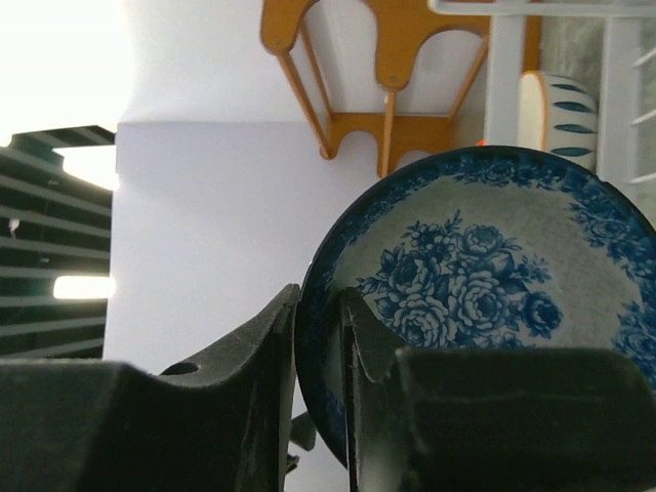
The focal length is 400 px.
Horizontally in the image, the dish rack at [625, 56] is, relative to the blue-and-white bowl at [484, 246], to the right.
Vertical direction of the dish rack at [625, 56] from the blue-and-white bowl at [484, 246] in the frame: up
